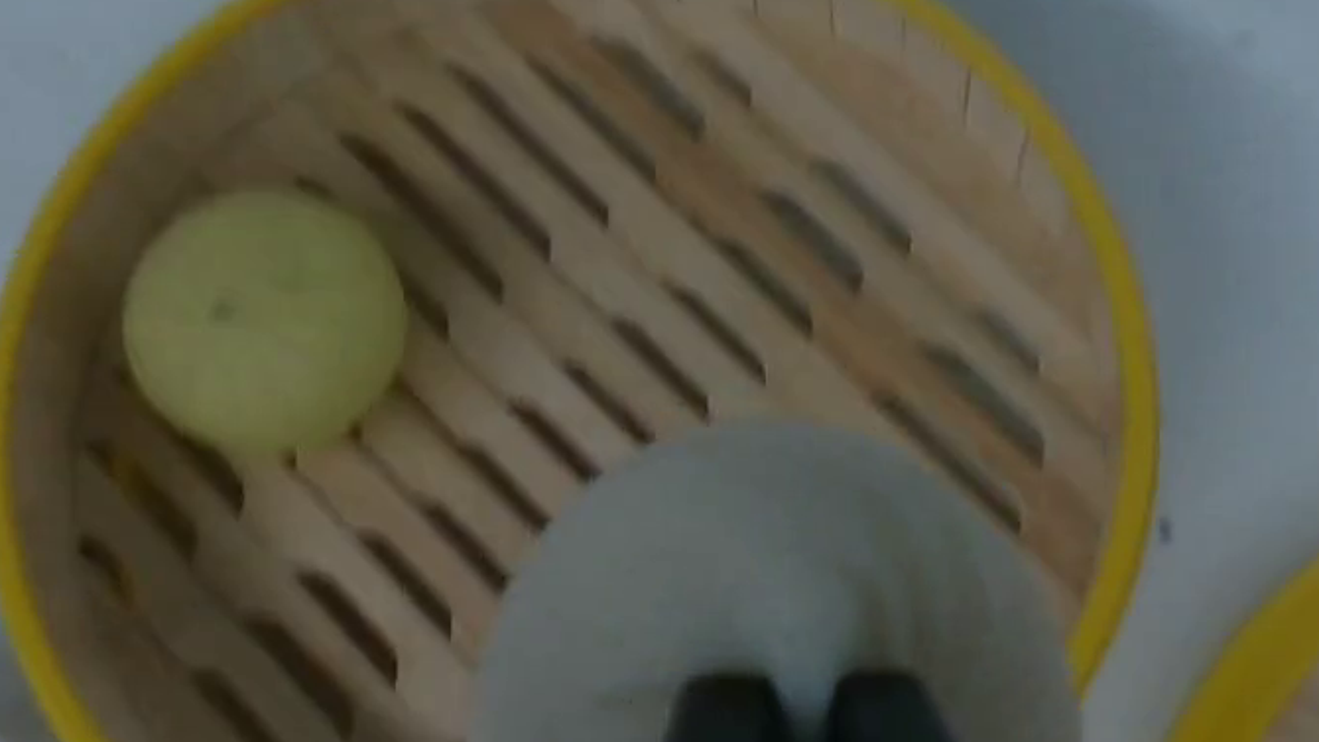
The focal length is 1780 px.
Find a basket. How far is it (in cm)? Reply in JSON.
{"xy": [717, 182], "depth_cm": 39.0}
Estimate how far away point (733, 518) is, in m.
0.124
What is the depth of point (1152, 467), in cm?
32.8
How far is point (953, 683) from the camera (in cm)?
12.5
